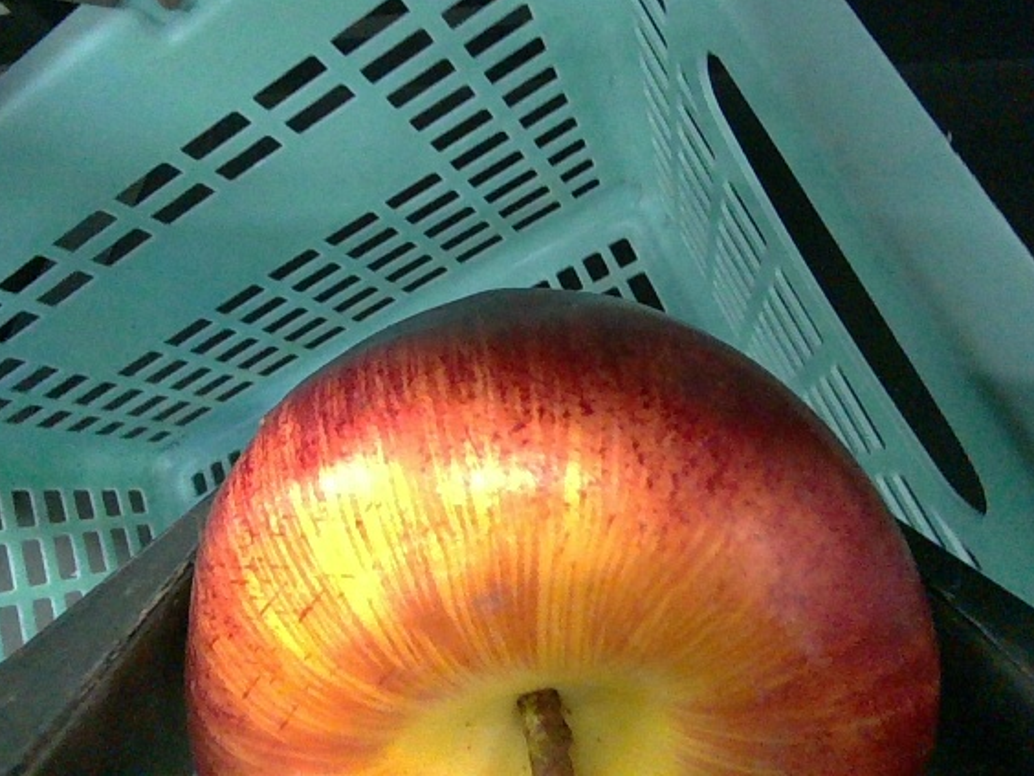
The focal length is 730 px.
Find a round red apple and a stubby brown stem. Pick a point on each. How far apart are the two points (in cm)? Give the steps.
Round red apple: pixel (560, 576), depth: about 6.0 cm
Stubby brown stem: pixel (541, 732), depth: about 6.5 cm
Offset in the image plane: about 1.6 cm
Depth offset = 6.5 - 6.0 = 0.5 cm
Distance = sqrt(offset in the image plane^2 + depth offset^2) = sqrt(1.6^2 + 0.5^2) = 1.7 cm
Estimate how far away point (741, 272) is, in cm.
24.2
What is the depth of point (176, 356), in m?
0.318
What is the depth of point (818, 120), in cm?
11.6
